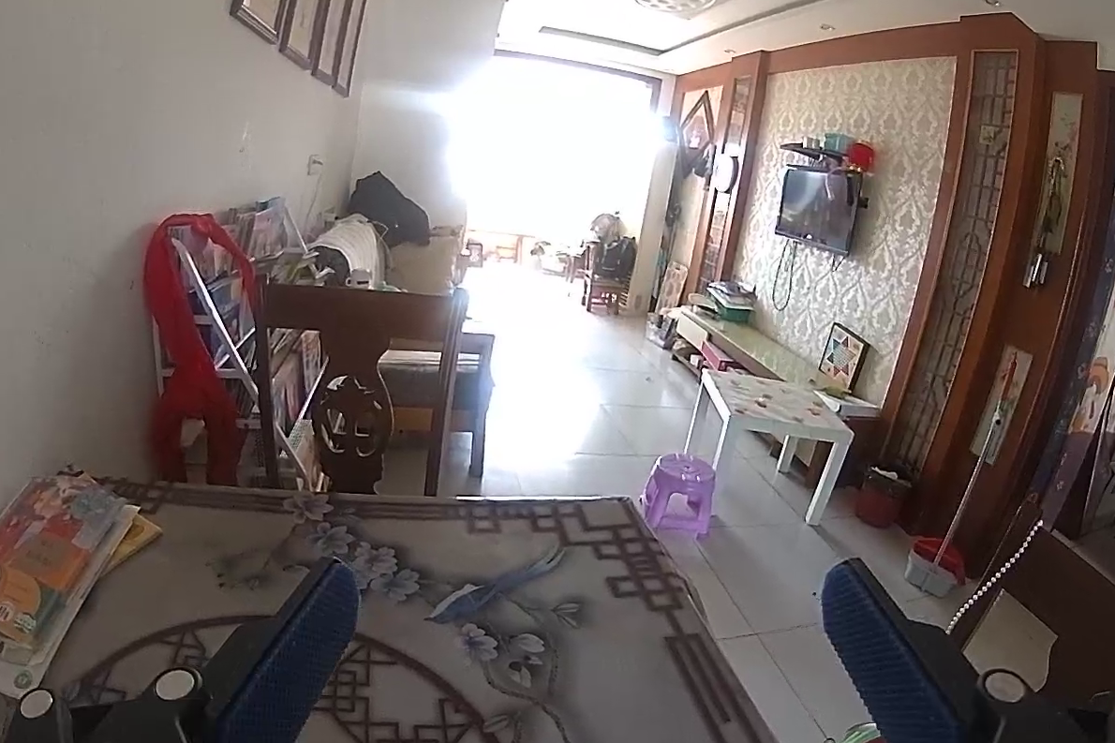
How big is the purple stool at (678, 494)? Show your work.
Actual size ≈ 28.6 cm
Edge pixels: (671, 528), (688, 454)
Apparent size = √((688 - 671)² + (528 - 454)²) = 76 px
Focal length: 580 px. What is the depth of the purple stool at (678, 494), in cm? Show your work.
Distance from the camera = focal length × actual size / apparent size = 580 × 28.6 / 76 = 218.3 cm
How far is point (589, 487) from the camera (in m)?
2.323
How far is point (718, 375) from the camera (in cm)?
252.8
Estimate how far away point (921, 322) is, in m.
2.293
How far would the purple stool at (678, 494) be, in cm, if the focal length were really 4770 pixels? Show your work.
Distance from the camera = focal length × actual size / apparent size = 4770 × 28.6 / 76 = 1795.0 cm
